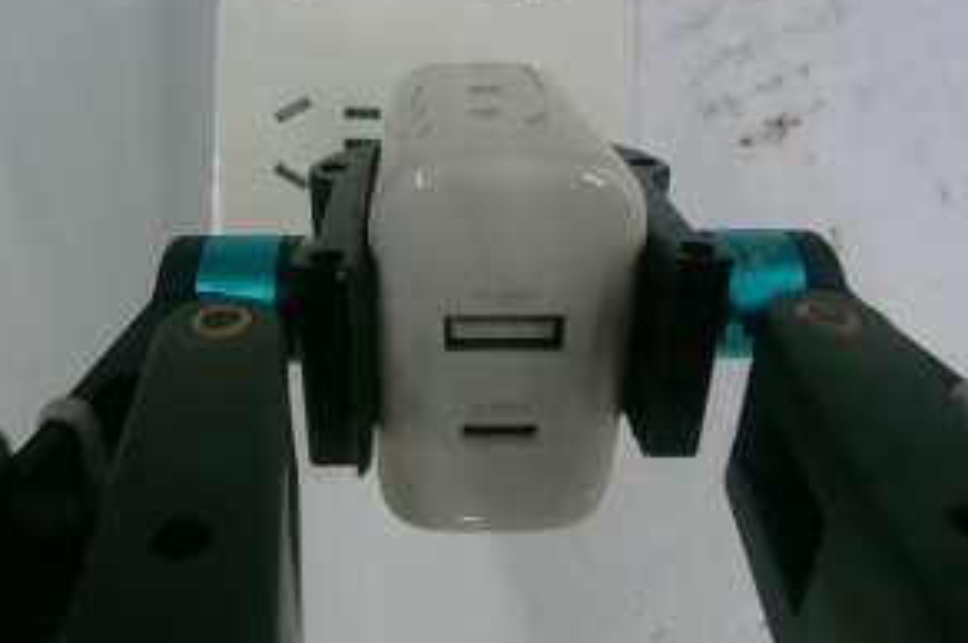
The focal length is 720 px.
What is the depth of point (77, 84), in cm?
17.7
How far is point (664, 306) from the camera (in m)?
0.084
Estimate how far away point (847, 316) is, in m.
0.075
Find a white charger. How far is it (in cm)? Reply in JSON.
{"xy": [505, 200], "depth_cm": 8.4}
